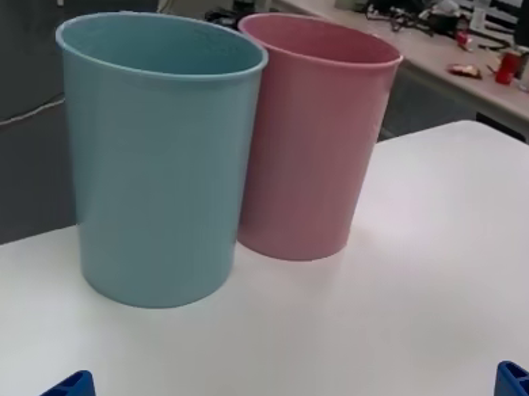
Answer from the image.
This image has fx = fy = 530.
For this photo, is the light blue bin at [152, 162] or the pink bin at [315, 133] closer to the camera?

light blue bin

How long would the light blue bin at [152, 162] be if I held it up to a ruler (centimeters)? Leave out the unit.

27

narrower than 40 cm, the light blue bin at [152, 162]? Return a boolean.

true

